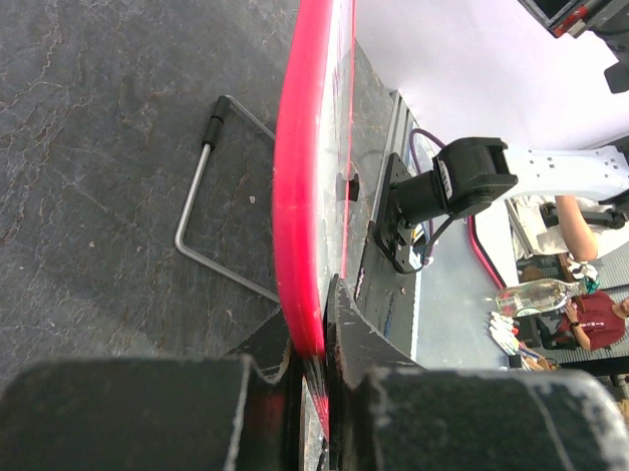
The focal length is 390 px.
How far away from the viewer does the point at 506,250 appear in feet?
3.403

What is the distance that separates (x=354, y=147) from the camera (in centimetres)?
51.4

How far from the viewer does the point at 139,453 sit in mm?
34

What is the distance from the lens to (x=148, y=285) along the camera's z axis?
0.228 metres

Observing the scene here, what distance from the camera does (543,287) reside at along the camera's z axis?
78.3 cm

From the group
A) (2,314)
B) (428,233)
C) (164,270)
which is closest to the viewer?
(2,314)

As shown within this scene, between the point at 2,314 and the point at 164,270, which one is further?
the point at 164,270

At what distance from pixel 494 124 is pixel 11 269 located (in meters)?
0.803

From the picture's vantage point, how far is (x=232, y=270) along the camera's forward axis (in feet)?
0.925

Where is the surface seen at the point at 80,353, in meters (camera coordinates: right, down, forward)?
(-0.112, 0.057, 0.189)

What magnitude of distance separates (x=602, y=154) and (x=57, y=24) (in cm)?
59.1

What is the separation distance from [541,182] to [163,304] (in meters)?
0.448

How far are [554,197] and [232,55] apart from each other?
1.341m

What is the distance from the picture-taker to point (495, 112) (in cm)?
75.0

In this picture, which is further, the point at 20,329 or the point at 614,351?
the point at 614,351

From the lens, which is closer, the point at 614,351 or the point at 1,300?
the point at 1,300

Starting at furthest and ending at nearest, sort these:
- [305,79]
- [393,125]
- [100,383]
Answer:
[393,125] → [305,79] → [100,383]

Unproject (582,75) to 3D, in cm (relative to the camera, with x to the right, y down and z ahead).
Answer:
(46.7, -27.9, 67.0)

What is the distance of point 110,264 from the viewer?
21.4 centimetres

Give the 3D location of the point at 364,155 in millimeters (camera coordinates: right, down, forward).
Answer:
(68, -108, 533)

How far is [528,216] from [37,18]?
1.496 metres

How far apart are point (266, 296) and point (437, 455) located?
273 millimetres

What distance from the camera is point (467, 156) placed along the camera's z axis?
45.3 cm
